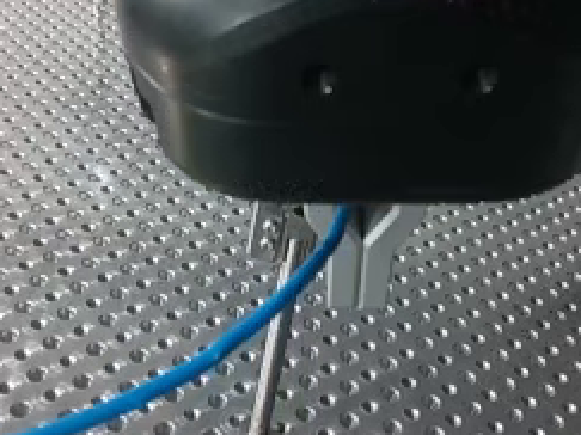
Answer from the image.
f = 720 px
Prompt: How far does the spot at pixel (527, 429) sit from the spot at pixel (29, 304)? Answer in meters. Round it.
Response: 0.25

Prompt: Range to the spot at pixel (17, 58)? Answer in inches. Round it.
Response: 22

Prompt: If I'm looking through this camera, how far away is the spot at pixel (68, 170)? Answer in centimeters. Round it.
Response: 45

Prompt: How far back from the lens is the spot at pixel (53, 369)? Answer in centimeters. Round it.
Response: 32

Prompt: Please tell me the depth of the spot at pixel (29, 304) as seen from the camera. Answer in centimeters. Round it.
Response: 36

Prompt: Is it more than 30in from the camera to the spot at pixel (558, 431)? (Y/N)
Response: N

